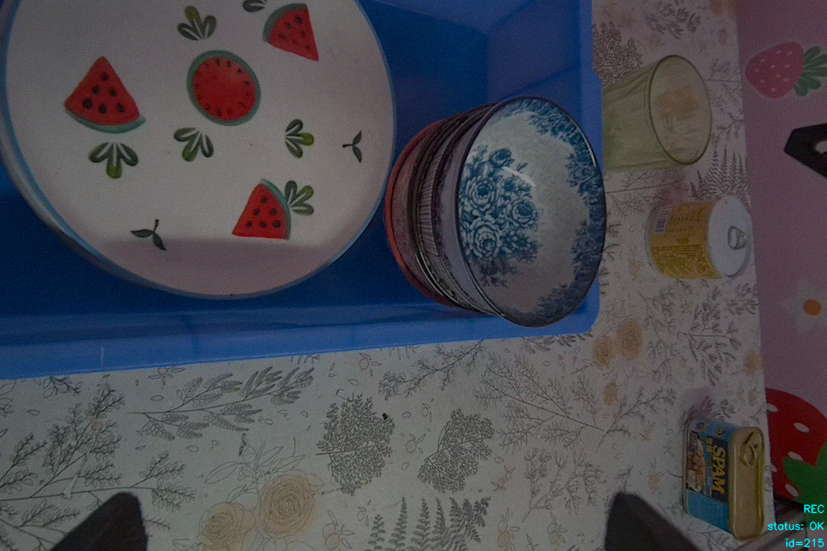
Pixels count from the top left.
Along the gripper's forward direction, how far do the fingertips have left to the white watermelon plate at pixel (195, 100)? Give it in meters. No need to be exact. 0.22 m
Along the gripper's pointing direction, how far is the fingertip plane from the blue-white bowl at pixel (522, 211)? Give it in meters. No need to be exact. 0.23 m
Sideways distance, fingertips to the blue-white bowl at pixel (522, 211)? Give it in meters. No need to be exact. right by 0.10 m
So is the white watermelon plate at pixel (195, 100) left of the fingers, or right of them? left
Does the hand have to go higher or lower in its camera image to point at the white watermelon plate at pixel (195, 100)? up
